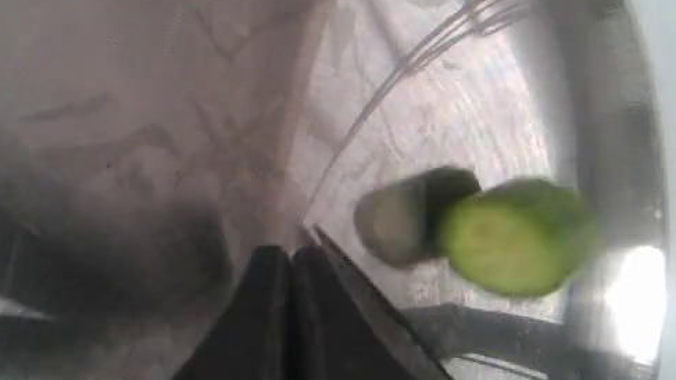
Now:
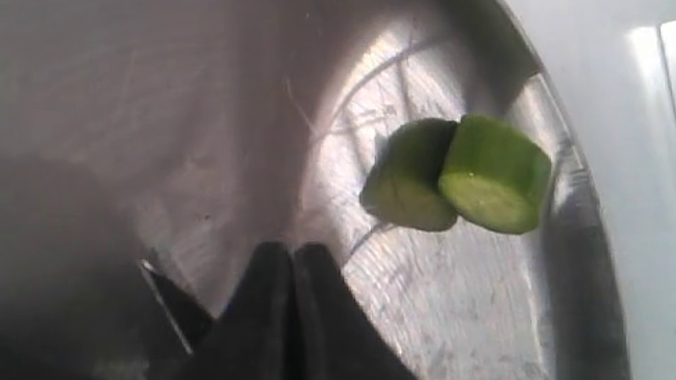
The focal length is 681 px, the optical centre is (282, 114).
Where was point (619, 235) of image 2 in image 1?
[672, 49]
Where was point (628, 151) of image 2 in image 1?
out of view
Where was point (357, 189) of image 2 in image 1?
moved
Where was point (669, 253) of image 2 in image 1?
out of view
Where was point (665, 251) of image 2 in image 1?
out of view
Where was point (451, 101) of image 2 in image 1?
out of view
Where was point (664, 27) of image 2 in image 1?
out of view
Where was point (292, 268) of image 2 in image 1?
on the gripper
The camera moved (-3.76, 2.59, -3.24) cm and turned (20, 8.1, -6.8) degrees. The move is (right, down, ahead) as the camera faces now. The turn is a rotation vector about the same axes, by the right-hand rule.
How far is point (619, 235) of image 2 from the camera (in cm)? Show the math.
Match in image 1: (672, 49)
Lens distortion: small
Without the rotation = (672, 49) rotated by (-20, -8.1, 6.8) degrees = (555, 327)
Disparity in y = 327 − 235 = 92 px
Pixels from centre = 327 − 114 = 213 px
Depth = (focal length × move down − pixels from centre × move ahead) ÷ disparity = (681 × 2.59 − 213 × (-3.24)) ÷ 92 = (1763.79 − (-690.12)) ÷ 92 = 2453.91 ÷ 92 = 26.7 cm
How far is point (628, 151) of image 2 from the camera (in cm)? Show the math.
Match in image 1: out of view, so can't triangulate
Depth ≈ 27.8 cm
